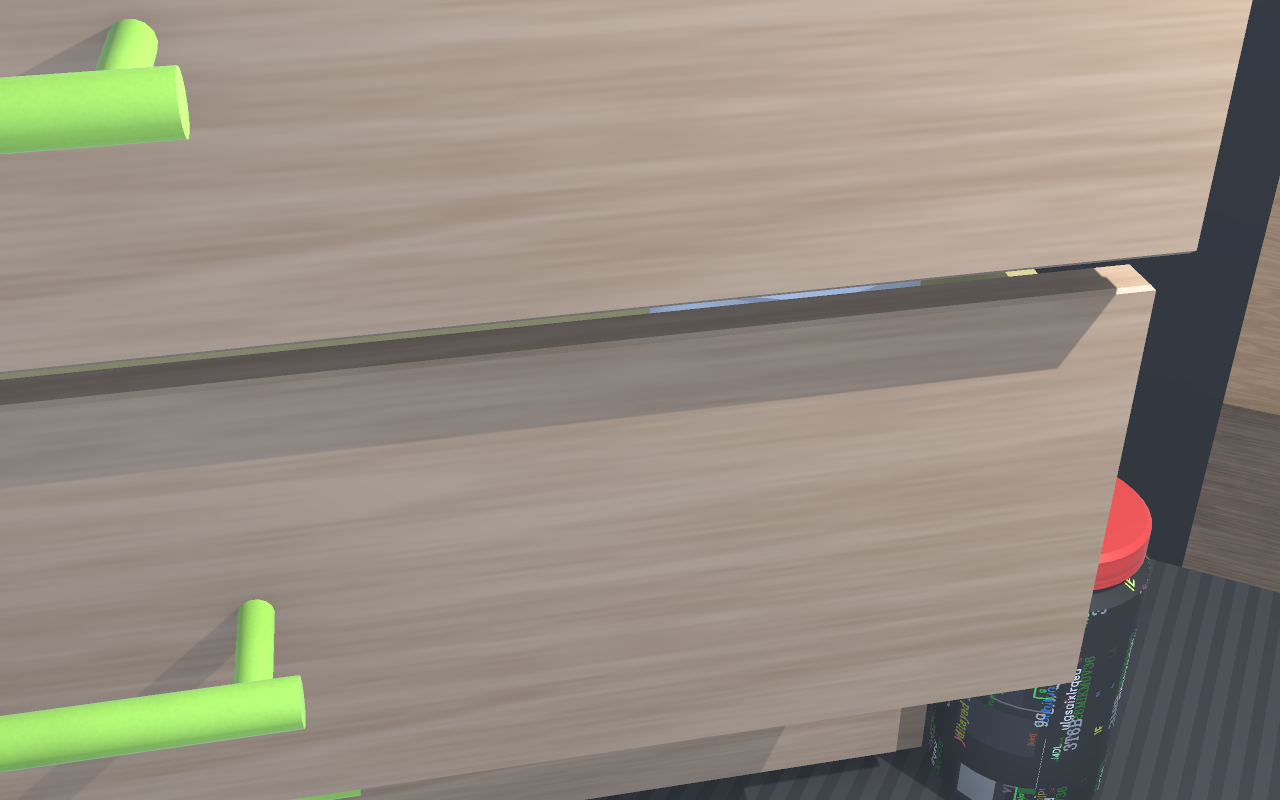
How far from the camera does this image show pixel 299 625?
1.062ft

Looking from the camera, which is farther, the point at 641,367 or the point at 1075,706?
the point at 1075,706

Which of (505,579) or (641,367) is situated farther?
(505,579)

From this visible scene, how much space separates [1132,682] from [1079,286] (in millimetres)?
322

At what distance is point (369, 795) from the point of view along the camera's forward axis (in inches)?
19.76

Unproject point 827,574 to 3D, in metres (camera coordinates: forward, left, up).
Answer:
(0.347, -0.045, -0.042)

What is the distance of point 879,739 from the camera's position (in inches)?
21.15

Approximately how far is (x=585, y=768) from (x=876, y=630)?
18.9cm

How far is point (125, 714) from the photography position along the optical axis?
287 mm

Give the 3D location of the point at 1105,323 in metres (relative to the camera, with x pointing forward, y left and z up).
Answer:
(0.323, -0.104, 0.017)

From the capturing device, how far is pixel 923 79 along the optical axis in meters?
0.270

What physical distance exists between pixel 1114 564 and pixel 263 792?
0.895 feet

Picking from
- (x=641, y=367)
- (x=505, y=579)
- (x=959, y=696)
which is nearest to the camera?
(x=641, y=367)

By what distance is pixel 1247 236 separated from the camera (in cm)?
165.1

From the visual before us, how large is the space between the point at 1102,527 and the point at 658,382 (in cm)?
12.5

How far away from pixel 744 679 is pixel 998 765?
19.3cm

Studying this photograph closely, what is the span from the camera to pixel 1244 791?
54.1cm

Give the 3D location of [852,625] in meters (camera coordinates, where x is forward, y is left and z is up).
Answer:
(0.357, -0.053, -0.056)

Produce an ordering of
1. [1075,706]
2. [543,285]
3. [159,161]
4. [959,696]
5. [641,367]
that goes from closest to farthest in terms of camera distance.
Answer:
[159,161] → [543,285] → [641,367] → [959,696] → [1075,706]

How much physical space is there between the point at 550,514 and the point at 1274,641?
41.5cm

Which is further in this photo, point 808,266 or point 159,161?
point 808,266

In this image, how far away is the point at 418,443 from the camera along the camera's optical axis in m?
0.304

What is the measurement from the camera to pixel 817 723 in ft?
1.726
